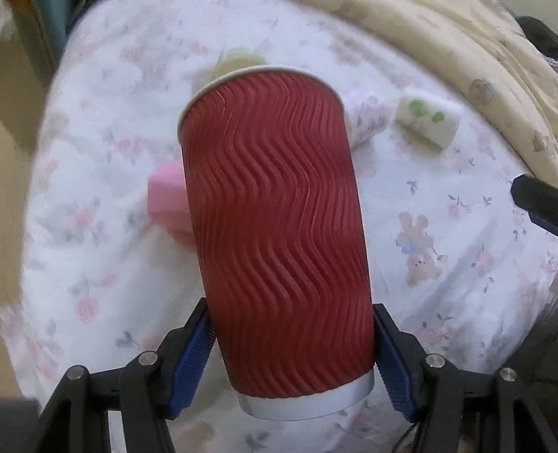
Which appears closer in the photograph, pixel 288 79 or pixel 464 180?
pixel 288 79

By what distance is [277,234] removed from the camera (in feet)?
0.256

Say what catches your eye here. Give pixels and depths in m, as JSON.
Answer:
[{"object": "red ribbed paper cup", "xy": [275, 228], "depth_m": 0.078}]

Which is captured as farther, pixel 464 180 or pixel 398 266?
pixel 464 180

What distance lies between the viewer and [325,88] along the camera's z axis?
0.314ft

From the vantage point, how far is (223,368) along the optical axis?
17.0 centimetres

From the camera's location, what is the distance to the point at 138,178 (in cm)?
22.4

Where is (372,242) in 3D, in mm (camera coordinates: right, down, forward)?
(86, 14, 239)

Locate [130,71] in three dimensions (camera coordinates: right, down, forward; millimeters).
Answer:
(-201, -210, 280)

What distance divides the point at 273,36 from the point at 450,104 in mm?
288

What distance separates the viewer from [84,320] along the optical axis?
156 millimetres

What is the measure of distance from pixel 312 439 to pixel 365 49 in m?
0.521

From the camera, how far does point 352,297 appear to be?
84mm

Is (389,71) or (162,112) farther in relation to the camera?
(389,71)

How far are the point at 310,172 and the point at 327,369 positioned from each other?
62mm

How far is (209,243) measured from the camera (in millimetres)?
87

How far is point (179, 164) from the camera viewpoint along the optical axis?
0.188m

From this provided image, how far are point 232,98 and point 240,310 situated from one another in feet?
0.224
